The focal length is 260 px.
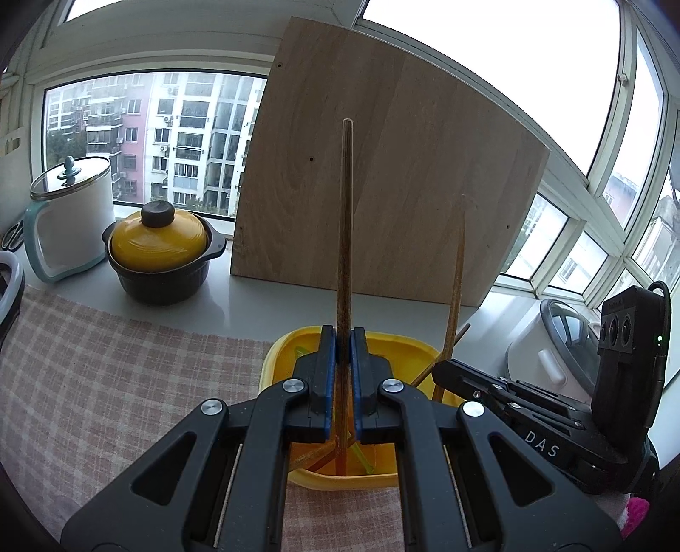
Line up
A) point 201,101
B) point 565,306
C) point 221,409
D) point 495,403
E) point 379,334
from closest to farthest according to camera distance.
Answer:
1. point 221,409
2. point 495,403
3. point 379,334
4. point 201,101
5. point 565,306

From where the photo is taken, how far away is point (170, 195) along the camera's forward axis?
1.441 feet

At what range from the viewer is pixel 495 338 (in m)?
0.489

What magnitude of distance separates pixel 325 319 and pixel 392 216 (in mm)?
193

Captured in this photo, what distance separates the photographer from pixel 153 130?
352 millimetres

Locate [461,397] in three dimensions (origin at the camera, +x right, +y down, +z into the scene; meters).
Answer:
(0.077, 0.083, 0.140)

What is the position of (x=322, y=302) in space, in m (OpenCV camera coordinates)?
(-0.030, 0.056, 0.426)

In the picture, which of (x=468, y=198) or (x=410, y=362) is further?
(x=468, y=198)

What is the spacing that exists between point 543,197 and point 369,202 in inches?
22.34

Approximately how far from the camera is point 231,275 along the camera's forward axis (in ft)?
1.329

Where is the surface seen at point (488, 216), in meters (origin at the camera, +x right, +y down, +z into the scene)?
(0.285, -0.099, 0.443)

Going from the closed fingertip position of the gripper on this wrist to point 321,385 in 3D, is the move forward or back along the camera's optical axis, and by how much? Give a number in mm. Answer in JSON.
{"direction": "back", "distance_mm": 53}

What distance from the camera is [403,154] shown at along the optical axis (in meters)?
0.358

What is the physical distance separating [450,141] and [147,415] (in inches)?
21.51

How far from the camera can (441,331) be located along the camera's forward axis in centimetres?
45.8

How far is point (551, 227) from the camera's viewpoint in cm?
66.0

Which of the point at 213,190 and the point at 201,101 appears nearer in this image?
the point at 201,101

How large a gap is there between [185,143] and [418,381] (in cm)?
51.8

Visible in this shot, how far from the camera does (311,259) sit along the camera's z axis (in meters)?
0.421

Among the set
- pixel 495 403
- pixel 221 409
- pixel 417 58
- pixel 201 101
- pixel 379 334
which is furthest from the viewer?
pixel 201 101

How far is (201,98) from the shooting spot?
34.3cm

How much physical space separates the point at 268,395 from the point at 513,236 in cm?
58.3

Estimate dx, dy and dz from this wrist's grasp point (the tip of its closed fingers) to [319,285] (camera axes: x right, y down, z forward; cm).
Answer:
(-3.6, -0.5, 31.8)

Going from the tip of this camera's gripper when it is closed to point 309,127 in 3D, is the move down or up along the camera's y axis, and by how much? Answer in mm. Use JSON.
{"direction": "up", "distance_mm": 225}

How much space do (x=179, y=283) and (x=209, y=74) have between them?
1.162 ft

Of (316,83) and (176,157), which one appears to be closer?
(316,83)

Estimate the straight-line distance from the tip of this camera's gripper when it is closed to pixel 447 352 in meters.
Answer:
0.087
